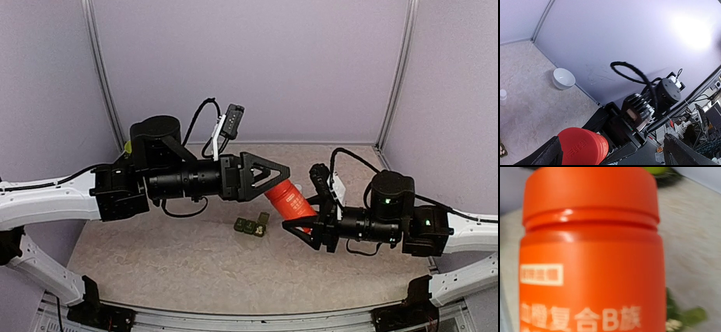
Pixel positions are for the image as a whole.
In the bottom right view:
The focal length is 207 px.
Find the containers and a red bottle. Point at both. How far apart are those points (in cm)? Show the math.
Containers: at (639, 284), depth: about 5.1 cm
Red bottle: at (590, 252), depth: about 4.9 cm
Offset in the image plane: about 1.5 cm
Depth offset = 5.1 - 4.9 = 0.2 cm
Straight-line distance = sqrt(offset in the image plane^2 + depth offset^2) = sqrt(1.5^2 + 0.2^2) = 1.5 cm
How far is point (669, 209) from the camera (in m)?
0.59
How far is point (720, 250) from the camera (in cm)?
44.0
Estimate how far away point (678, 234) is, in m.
0.51
